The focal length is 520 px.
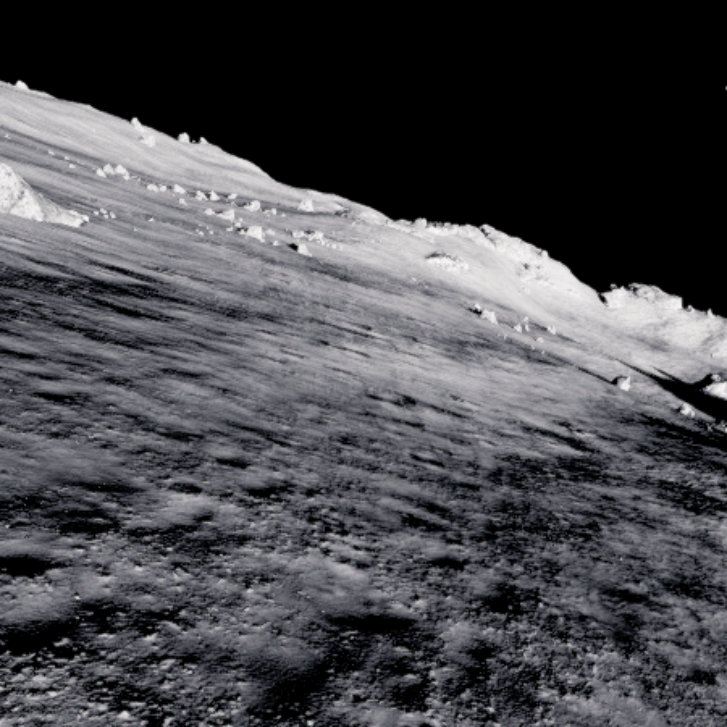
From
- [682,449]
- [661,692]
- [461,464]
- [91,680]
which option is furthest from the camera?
[682,449]

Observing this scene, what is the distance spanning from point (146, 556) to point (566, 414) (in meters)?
24.5

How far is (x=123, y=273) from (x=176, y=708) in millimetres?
21178

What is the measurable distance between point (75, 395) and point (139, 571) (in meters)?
5.20

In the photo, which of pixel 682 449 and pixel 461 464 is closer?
pixel 461 464

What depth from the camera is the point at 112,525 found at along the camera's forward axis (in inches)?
250

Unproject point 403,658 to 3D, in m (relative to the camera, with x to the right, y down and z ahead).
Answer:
(0.46, 3.39, 5.70)

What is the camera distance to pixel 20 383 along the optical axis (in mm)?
9468

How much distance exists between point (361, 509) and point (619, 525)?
26.5 ft

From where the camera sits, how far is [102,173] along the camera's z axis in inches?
2524

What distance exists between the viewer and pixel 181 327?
686 inches

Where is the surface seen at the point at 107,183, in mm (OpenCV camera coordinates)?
(-27501, -19269, 59273)

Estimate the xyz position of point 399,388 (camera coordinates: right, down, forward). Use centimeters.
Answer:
(145, 102, 1970)

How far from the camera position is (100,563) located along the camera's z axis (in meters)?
5.65

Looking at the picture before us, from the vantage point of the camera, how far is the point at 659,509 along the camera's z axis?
15779 millimetres

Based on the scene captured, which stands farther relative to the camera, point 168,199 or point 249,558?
point 168,199

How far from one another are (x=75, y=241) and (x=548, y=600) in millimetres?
26032

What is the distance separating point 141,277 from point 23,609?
20419 millimetres

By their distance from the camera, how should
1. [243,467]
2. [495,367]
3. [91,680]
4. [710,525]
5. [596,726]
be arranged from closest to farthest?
1. [91,680]
2. [596,726]
3. [243,467]
4. [710,525]
5. [495,367]

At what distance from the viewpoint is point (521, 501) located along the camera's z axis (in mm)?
12353

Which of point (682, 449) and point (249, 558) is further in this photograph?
point (682, 449)

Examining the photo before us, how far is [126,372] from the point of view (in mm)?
11833

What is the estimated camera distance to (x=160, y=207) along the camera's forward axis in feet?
183
